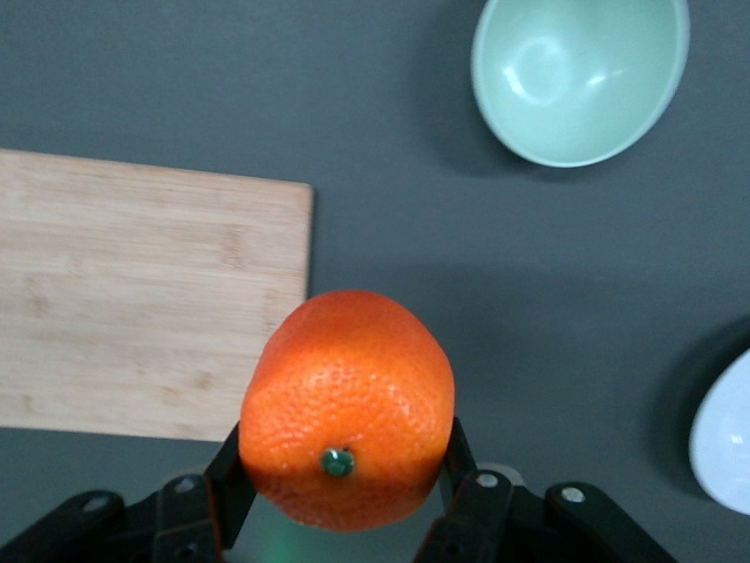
Please work out how wide the orange is.
(A) 24.3 centimeters
(B) 11.8 centimeters
(C) 2.8 centimeters
(D) 5.7 centimeters
-> D
Which of the cutting board or the orange is the shorter distance from the camera?
(A) the orange
(B) the cutting board
-> A
